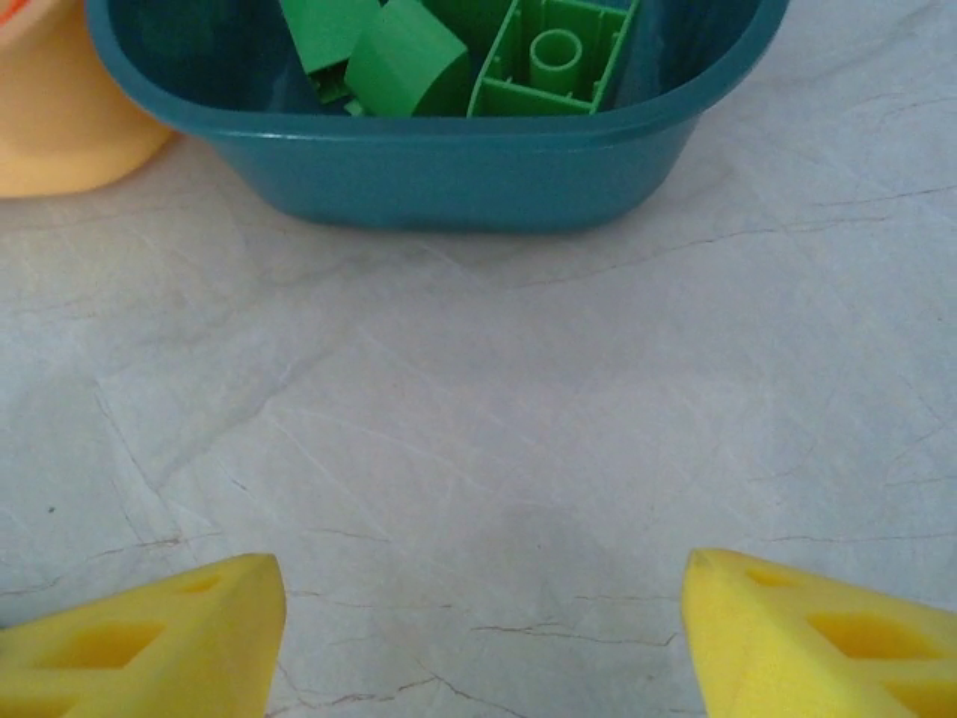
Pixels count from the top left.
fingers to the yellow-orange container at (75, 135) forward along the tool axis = 116 millimeters
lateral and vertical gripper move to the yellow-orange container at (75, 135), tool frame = left by 120 millimeters, up by 56 millimeters
